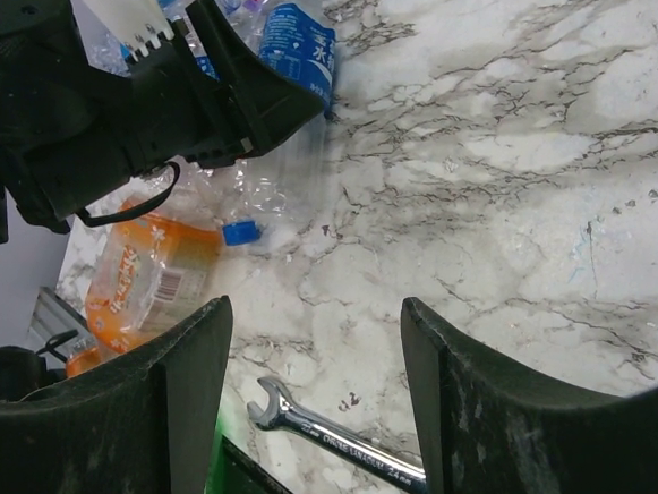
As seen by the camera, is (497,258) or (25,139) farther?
(497,258)

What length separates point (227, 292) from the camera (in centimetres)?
43.8

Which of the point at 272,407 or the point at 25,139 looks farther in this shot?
the point at 272,407

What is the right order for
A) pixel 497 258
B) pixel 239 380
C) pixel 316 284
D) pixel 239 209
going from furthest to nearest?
pixel 239 209
pixel 239 380
pixel 316 284
pixel 497 258

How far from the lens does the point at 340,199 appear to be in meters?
0.367

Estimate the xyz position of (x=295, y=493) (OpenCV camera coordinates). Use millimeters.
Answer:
(-27, 195, 348)

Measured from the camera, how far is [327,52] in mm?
365

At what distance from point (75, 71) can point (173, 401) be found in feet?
0.609

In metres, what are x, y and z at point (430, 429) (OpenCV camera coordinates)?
(0.024, 0.044, 0.105)

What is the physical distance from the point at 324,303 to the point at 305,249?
5.1 cm

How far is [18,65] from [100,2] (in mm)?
111

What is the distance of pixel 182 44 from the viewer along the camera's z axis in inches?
10.57

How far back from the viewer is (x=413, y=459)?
29.1cm

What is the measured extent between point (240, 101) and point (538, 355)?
23.8 centimetres

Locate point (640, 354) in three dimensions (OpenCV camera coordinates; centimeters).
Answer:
(16.0, 5.5, 22.4)

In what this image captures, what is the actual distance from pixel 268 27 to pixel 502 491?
1.218 feet

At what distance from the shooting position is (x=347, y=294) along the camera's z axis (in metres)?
0.347

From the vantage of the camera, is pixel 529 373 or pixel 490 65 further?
pixel 490 65

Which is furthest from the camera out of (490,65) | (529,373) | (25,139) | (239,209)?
(239,209)

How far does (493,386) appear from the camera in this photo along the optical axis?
0.073m

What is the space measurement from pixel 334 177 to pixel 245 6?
8.53 inches

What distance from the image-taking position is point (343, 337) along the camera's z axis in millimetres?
343

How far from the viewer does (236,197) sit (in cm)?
45.2
